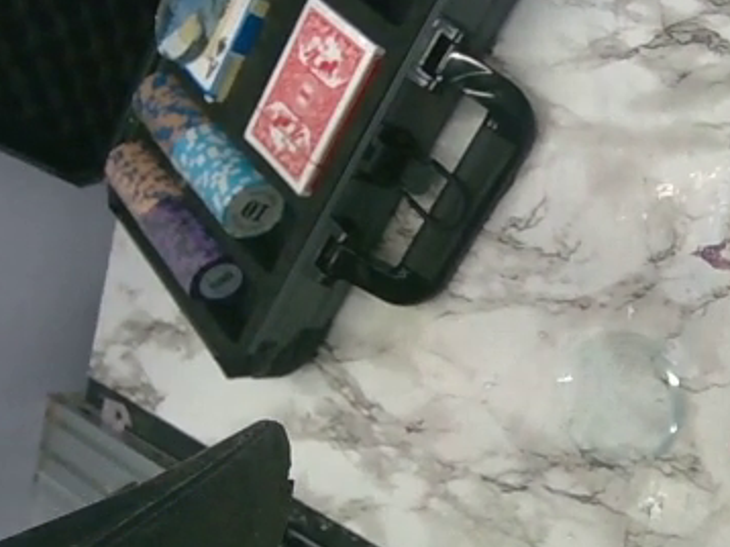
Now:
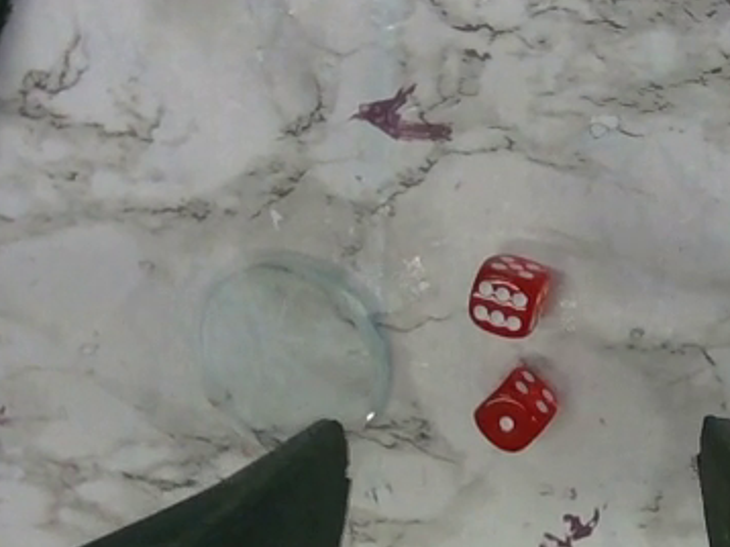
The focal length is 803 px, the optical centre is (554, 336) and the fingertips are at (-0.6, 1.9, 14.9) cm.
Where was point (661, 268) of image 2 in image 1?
out of view
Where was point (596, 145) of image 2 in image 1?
out of view
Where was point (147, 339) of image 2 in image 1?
[528, 382]
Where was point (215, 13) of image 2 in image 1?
[625, 192]
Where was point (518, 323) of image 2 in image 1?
out of view
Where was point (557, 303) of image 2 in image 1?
out of view
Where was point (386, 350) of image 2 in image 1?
[681, 404]
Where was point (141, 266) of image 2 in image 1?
[539, 334]
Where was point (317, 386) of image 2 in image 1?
[630, 422]
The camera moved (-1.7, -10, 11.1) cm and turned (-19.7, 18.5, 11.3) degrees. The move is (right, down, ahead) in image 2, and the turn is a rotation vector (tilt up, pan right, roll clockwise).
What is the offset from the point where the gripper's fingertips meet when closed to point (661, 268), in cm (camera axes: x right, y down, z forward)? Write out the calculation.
In image 1: out of view, so can't triangulate
Depth ≈ 21.6 cm
Right of the camera = (x − centre x) × depth / focal length = (661 − 554) × 21.6 / 803 = 2.9 cm
Down from the camera = (y − centre y) × depth / focal length = (268 − 336) × 21.6 / 803 = -1.8 cm
Offset = (right, down, depth) − fingertips = (2.9, -1.8, 21.6) − (-0.6, 1.9, 14.9) = (3.5, -3.7, 6.7) cm
Would the fingertips close on that exact spot? no
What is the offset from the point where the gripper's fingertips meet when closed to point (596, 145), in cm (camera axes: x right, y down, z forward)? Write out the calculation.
In image 1: out of view, so can't triangulate
Depth ≈ 20.9 cm
Right of the camera = (x − centre x) × depth / focal length = (596 − 554) × 20.9 / 803 = 1.1 cm
Down from the camera = (y − centre y) × depth / focal length = (145 − 336) × 20.9 / 803 = -5.0 cm
Offset = (right, down, depth) − fingertips = (1.1, -5.0, 20.9) − (-0.6, 1.9, 14.9) = (1.7, -6.9, 6.0) cm
Would the fingertips close on that exact spot? no
